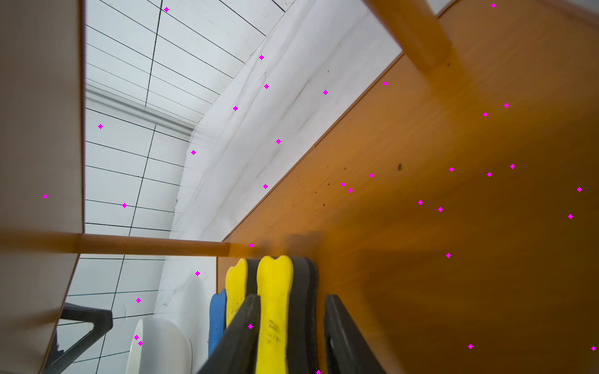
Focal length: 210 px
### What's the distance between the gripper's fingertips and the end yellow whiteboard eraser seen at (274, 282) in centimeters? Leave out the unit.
3.3

